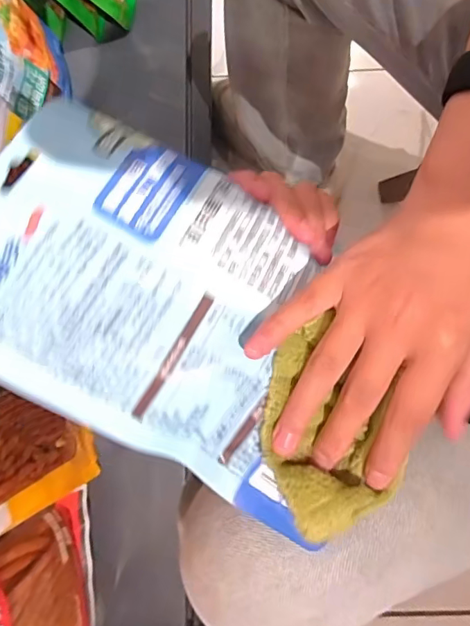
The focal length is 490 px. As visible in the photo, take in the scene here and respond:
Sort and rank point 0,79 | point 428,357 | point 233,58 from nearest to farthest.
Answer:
point 428,357
point 0,79
point 233,58

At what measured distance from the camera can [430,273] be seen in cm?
21.1

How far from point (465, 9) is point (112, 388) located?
0.383m

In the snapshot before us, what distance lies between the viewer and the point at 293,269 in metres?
0.246

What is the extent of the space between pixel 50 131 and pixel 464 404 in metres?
0.230

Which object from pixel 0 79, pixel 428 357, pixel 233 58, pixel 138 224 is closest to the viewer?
pixel 428 357

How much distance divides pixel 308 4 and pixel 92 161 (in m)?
0.296

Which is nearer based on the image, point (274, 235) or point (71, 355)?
point (71, 355)

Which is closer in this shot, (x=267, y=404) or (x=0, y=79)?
(x=267, y=404)

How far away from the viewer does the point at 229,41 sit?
49.5 cm

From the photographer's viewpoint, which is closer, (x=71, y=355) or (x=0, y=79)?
(x=71, y=355)

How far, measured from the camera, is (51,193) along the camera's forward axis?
0.222m

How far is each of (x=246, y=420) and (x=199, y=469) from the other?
0.032 metres

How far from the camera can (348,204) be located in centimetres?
76.7

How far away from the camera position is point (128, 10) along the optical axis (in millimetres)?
581

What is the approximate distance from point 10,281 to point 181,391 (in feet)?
0.293

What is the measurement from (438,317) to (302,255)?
74 millimetres

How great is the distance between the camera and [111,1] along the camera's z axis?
1.797ft

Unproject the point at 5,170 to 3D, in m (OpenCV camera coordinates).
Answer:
(-0.103, -0.065, 0.217)

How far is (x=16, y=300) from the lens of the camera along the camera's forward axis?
8.60 inches

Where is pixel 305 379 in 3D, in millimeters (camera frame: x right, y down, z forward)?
(32, 29, 230)

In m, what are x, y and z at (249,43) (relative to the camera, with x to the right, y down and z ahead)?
(0.016, -0.291, 0.487)

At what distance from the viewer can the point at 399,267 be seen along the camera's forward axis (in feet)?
0.703
